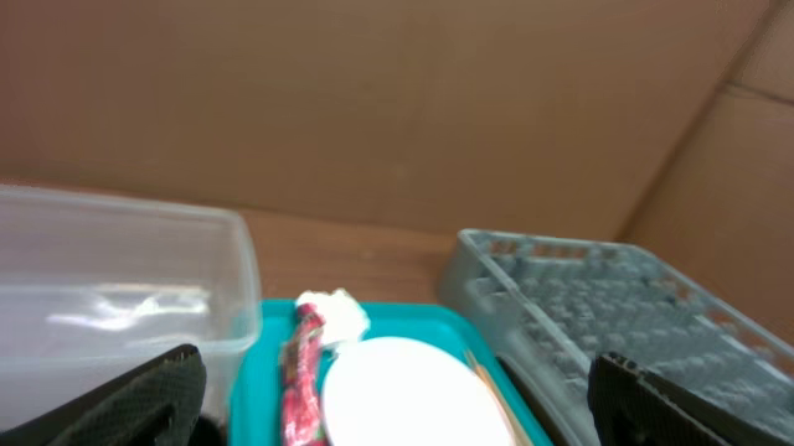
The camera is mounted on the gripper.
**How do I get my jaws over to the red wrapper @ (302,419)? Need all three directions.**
Left: 7.9 cm; down: 22.1 cm; forward: 15.7 cm.

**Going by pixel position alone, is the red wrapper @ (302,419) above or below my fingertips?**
Below.

